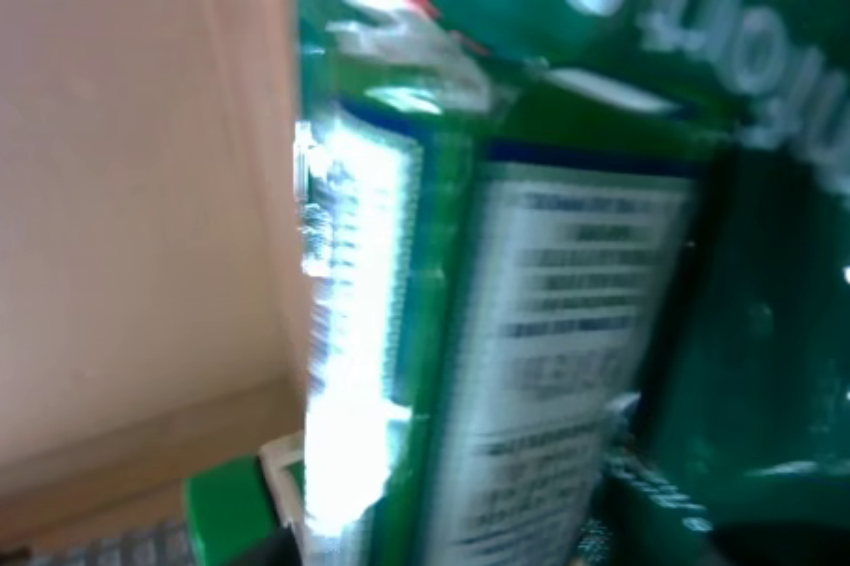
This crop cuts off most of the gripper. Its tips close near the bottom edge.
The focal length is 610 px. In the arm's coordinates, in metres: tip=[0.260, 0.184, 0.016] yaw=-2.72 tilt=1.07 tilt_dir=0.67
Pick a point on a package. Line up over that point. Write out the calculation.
Package: at (507, 170)
Going straight down, the gripper lands at: (629, 492)
Gap right in the image: about 0.007 m (measured parallel to the ground, though from here the point appears left of the landing spot)
Gap up in the image: about 0.066 m
Image right, in the arm's axes = (cos(yaw), sin(yaw)) = (cos(-2.72), sin(-2.72)) = (-0.912, -0.409)
Image up, in the arm's axes = (-sin(yaw), cos(yaw)) = (0.409, -0.912)
Move = gap right * image right + gap up * image up = 0.007 * (-0.912, -0.409) + 0.066 * (0.409, -0.912) = (0.021, -0.063) m
Goal = tip + move = (0.260, 0.184) + (0.021, -0.063) = (0.281, 0.121) m
Distance to move = sqrt(0.021^2 + (-0.063)^2) = 0.066 m
Already lined up (within 0.02 m)? 0.066 >= 0.02, so no
